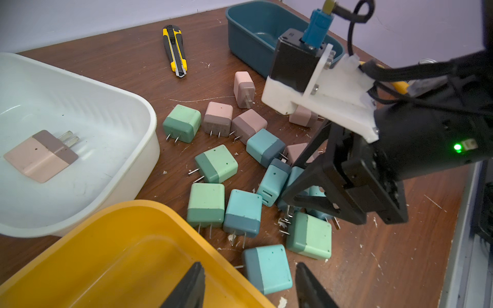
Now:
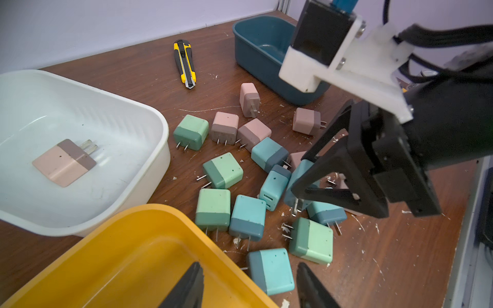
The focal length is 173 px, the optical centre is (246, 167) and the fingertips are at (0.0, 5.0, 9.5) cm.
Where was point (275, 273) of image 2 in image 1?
[272, 271]
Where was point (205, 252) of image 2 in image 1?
[198, 252]
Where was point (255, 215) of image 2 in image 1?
[251, 210]
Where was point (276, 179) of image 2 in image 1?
[276, 174]
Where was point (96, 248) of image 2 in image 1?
[77, 249]
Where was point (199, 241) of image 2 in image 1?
[191, 240]
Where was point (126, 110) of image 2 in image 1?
[110, 99]
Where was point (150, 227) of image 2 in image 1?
[139, 225]
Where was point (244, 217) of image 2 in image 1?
[240, 212]
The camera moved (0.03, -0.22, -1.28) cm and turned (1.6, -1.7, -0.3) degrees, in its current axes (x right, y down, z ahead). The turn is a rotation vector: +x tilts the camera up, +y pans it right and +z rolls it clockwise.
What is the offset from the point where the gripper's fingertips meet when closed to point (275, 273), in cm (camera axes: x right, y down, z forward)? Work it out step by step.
In image 1: (272, 271)
Lens distortion: small
Corrected for the turn = (272, 271) rotated by (-1.6, 1.7, 0.3) degrees = (277, 278)
Disparity in y = 278 - 273 = 5 px, too small to triangulate
Estimated depth ≈ 18.2 cm
Right of the camera ≈ 3.0 cm
Down from the camera ≈ 10.4 cm
From the fingertips = (right, down, depth) - fingertips = (3.0, 10.4, 18.2) - (0.0, 5.0, 9.5) = (3.0, 5.4, 8.7) cm
If I closed now, would that point be between the fingertips? no
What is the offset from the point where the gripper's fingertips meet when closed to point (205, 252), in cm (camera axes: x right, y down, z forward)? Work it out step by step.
In image 1: (198, 252)
Lens distortion: small
Corrected for the turn = (198, 252) rotated by (-1.6, 1.7, 0.3) degrees = (202, 257)
Disparity in y = 257 - 252 = 5 px, too small to triangulate
Estimated depth ≈ 17.0 cm
Right of the camera ≈ -4.1 cm
Down from the camera ≈ 7.8 cm
From the fingertips = (right, down, depth) - fingertips = (-4.1, 7.8, 17.0) - (0.0, 5.0, 9.5) = (-4.1, 2.8, 7.5) cm
If I closed now, would that point be between the fingertips? no
